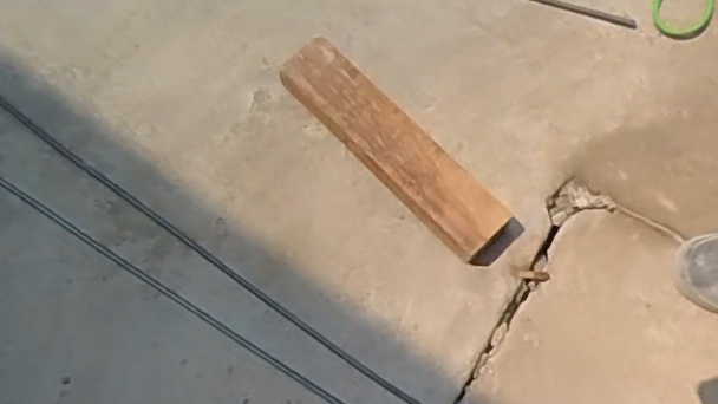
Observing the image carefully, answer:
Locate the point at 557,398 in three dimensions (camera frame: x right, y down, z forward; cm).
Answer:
(23.9, 23.6, 82.7)

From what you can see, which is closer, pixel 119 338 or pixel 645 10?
pixel 119 338

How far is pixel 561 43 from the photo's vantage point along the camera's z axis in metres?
0.970

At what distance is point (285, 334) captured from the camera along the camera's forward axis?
2.755ft

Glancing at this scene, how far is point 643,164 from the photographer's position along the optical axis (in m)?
0.903

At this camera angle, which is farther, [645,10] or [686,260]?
[645,10]

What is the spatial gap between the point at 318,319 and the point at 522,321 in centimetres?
25.3

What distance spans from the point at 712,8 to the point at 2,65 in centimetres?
100.3

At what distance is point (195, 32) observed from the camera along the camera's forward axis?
979 mm

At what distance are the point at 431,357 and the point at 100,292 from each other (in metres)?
0.423

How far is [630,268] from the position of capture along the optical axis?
34.11 inches

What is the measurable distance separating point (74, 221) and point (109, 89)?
0.192m

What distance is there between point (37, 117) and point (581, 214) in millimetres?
736

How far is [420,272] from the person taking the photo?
2.842 ft

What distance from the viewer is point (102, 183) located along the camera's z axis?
897 mm

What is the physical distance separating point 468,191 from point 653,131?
0.283m

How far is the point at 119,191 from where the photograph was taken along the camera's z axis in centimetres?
89.7

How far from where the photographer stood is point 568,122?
3.032 ft

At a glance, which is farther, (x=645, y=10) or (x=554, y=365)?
(x=645, y=10)

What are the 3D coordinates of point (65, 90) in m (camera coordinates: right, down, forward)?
(-0.407, -0.155, 0.955)

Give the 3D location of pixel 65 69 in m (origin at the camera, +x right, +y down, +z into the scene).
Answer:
(-0.411, -0.186, 0.966)
